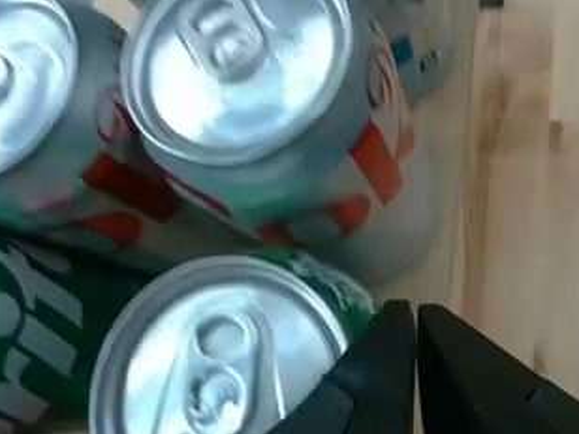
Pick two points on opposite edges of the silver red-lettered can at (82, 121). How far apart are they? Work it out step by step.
True size ≈ 6.0 cm
Opposite edges: (40, 236), (117, 26)
Size in the image = √((117 − 40)² + (236 − 26)²) = 224 px
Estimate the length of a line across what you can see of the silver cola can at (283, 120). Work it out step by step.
True size ≈ 5.8 cm
Opposite edges: (160, 164), (397, 80)
Size in the image = √((397 − 160)² + (164 − 80)²) = 251 px
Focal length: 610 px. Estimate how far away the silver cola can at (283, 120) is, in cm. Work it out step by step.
Distance from the camera = focal length × true size ÷ size in the image = 610 × 5.8 ÷ 251 = 14.1 cm
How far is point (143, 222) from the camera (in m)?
0.179
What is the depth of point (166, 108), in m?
0.136
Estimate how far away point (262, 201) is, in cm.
13.7
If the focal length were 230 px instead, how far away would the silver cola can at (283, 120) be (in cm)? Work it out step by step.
Distance from the camera = focal length × true size ÷ size in the image = 230 × 5.8 ÷ 251 = 5.3 cm
